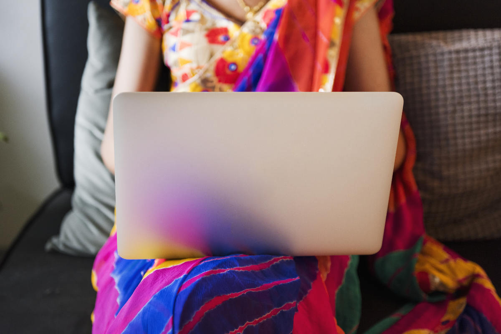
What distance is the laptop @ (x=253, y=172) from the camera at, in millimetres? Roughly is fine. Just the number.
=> 588
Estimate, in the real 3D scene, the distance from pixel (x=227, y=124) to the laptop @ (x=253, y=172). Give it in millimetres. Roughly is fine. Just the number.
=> 60
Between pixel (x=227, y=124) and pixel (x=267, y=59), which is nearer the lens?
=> pixel (x=227, y=124)
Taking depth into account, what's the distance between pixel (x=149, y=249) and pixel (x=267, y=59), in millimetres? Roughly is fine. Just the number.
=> 358
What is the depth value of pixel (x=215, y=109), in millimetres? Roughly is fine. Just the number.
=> 566
